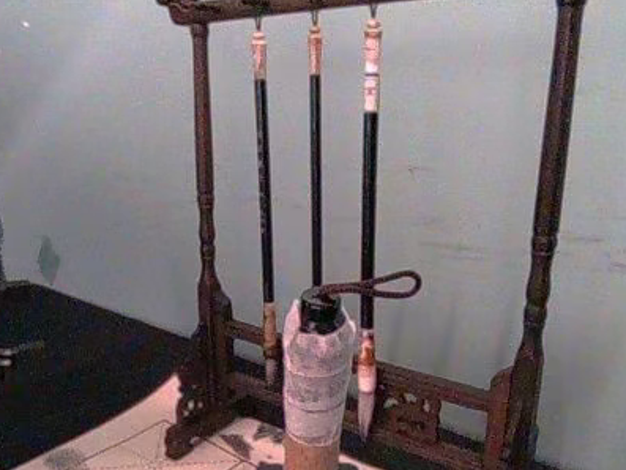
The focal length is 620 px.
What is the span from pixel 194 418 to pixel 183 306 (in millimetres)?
252

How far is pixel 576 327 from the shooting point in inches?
17.78

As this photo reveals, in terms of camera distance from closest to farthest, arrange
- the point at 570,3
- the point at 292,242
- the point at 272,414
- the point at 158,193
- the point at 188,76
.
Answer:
the point at 570,3 → the point at 272,414 → the point at 292,242 → the point at 188,76 → the point at 158,193

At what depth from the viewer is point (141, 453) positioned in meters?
0.50

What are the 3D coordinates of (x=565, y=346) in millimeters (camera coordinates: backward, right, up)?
(-459, 184, -82)

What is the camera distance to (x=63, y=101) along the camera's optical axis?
2.603 feet

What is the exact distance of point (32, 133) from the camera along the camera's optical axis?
2.824ft

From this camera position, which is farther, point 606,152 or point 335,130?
point 335,130

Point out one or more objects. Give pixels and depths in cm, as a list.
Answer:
- brush (311, 426): 12.3 cm

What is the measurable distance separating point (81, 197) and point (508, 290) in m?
0.58

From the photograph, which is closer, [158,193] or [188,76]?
[188,76]

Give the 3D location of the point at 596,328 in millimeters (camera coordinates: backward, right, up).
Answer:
(-443, 199, -67)

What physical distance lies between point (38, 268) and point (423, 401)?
2.420 ft

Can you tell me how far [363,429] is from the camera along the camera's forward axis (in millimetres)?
417

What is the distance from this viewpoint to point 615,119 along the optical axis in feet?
1.35

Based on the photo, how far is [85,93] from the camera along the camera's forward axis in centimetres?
76.1

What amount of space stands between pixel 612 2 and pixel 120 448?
0.48m

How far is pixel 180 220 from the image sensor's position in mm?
705
